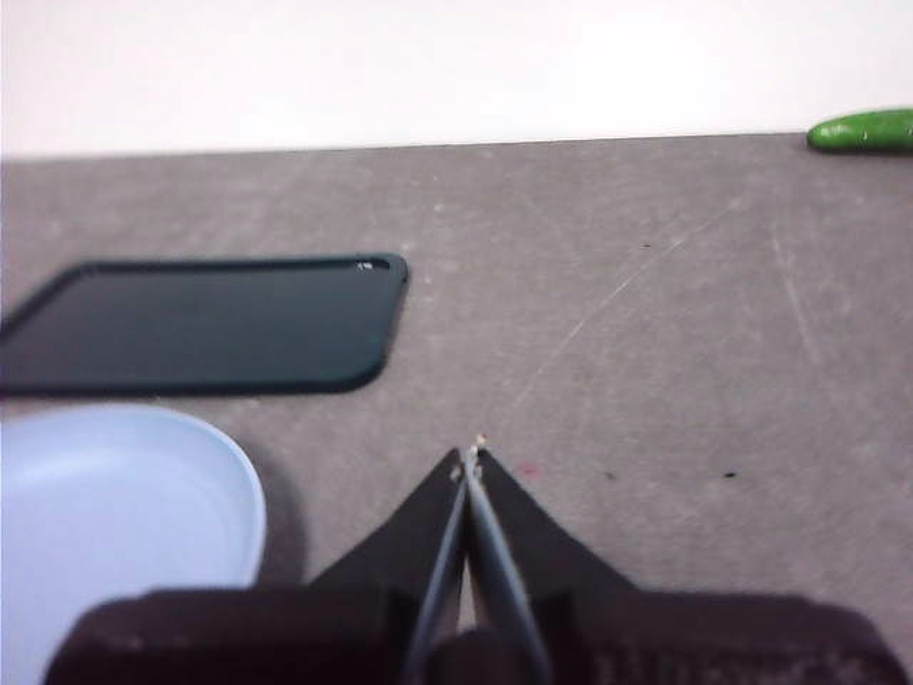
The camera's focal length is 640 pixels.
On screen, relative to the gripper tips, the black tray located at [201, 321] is higher.
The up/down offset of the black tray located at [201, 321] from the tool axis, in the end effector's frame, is 6.9 cm down.
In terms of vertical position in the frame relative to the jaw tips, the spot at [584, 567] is further down.
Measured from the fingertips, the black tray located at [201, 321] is 34.8 cm away.
